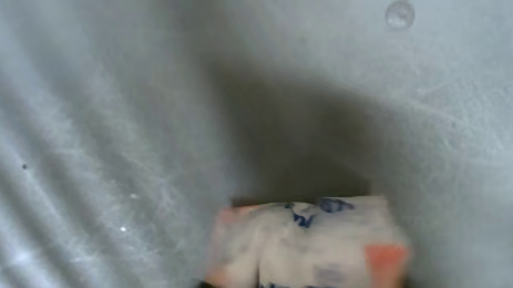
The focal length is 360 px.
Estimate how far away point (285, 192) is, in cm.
10.8
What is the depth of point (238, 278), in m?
0.08
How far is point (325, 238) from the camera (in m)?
0.08
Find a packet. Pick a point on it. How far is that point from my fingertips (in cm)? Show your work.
Where the fingertips would meet: at (291, 267), depth ≈ 9.5 cm
Packet: at (305, 260), depth ≈ 8.1 cm
Ahead = object depth - fingertip depth = 8.1 - 9.5 = -1.4 cm
Right of the fingertips ≈ 0.3 cm
Down from the fingertips ≈ -0.7 cm
Straight-line distance = √(ahead² + right² + down²) = √((-1.4)² + 0.3² + (-0.7)²) = 1.6 cm
